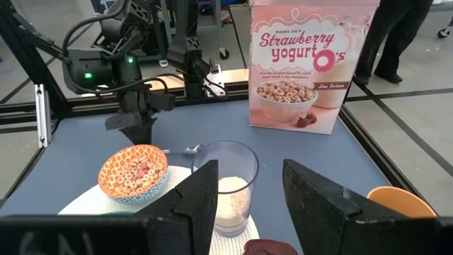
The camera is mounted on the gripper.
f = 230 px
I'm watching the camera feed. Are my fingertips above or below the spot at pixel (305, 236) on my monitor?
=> Above
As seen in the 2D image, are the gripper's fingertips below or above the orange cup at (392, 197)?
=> Above
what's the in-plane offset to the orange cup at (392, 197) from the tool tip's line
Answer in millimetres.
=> Right 209 millimeters, down 136 millimeters
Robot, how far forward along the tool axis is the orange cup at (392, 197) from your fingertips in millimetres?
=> 156 millimeters
